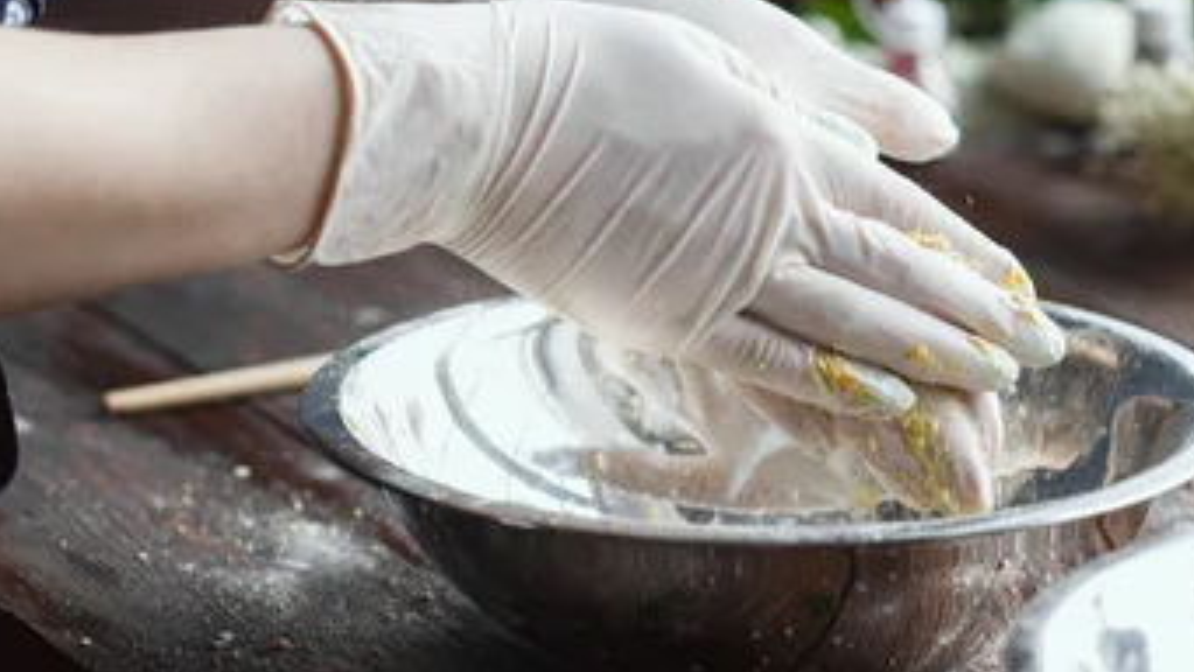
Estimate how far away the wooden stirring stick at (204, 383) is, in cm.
159.0
